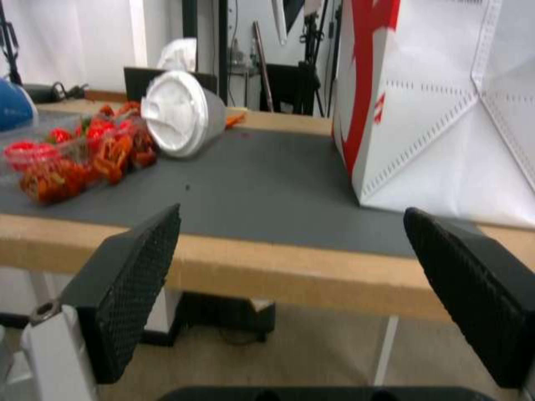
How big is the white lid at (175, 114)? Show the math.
Real size ≈ 8.6 cm
Edges: (148, 129), (205, 99)
Size in the image = √((205 - 148)² + (129 - 99)²) = 64 px
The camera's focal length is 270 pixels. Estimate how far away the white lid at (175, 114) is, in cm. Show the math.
Distance from the camera = focal length · real size / size in the image = 270 · 8.6 / 64 = 36.3 cm
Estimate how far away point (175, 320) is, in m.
1.147
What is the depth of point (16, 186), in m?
0.278
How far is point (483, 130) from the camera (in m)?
0.257
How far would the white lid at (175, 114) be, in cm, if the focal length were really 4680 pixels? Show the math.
Distance from the camera = focal length · real size / size in the image = 4680 · 8.6 / 64 = 628.9 cm
